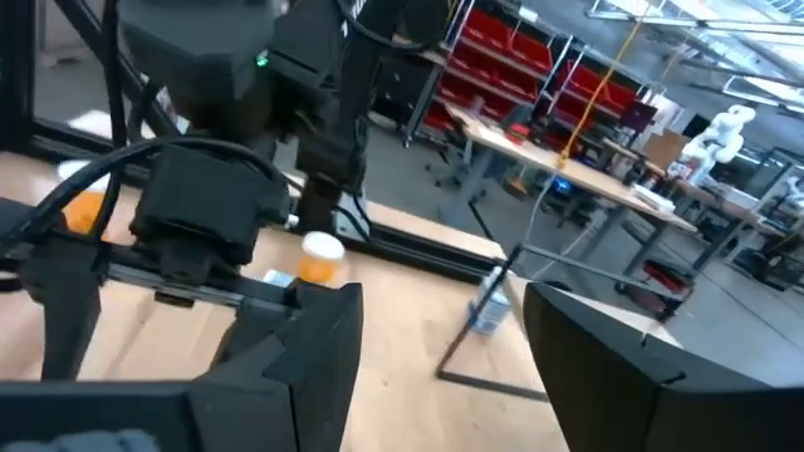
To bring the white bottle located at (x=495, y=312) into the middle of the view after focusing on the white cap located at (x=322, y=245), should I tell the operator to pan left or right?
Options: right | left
right
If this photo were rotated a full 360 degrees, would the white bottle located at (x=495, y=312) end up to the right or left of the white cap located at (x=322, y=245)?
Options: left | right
right
